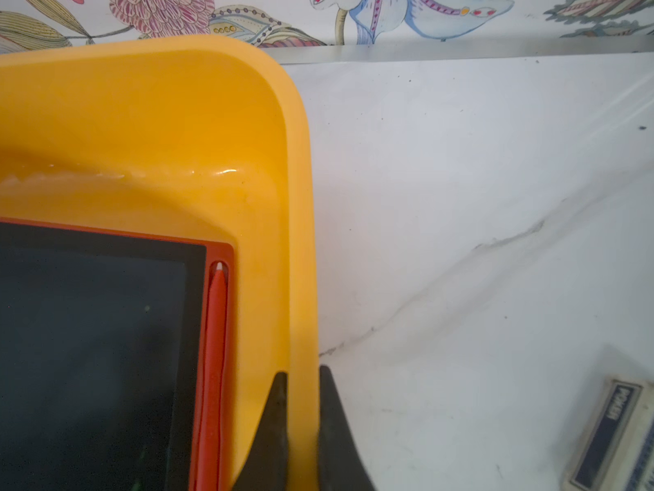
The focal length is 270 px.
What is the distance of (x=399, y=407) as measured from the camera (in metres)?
0.157

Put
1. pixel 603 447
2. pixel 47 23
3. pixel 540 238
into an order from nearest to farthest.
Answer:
pixel 603 447 < pixel 540 238 < pixel 47 23

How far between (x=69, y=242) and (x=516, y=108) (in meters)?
0.304

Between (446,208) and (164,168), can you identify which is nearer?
(164,168)

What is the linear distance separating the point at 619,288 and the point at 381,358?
0.146m

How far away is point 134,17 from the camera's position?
0.217 metres

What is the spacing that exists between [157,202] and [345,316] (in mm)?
129

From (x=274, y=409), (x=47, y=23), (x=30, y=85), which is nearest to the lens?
(x=274, y=409)

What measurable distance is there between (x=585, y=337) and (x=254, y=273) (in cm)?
18.9

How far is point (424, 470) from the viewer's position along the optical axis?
0.150m

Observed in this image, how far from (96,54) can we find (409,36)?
256 mm

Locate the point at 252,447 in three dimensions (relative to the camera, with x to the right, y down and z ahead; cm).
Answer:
(-1.8, 4.3, 6.3)

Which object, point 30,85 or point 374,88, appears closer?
point 30,85

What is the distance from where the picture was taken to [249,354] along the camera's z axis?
138 millimetres

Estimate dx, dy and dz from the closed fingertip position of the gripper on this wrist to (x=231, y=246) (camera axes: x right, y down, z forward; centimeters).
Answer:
(-4.1, -4.7, 4.8)

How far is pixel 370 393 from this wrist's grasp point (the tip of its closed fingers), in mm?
75

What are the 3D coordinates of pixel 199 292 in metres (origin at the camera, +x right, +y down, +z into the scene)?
(-0.064, 0.021, 0.129)

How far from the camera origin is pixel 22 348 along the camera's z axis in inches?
4.17

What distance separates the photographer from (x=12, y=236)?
4.64 inches

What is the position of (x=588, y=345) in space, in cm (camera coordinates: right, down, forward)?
(14.3, 5.2, 17.4)

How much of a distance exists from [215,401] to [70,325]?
72 millimetres

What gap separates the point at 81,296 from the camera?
0.115 meters

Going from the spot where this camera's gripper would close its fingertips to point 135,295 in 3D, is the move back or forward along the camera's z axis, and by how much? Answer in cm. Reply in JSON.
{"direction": "forward", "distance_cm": 2.5}

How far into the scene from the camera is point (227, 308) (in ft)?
0.444

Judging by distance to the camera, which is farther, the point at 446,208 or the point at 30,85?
the point at 446,208

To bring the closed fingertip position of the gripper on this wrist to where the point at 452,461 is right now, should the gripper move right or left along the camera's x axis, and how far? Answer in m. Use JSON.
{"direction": "right", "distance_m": 0.074}

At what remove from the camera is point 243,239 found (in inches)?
5.90
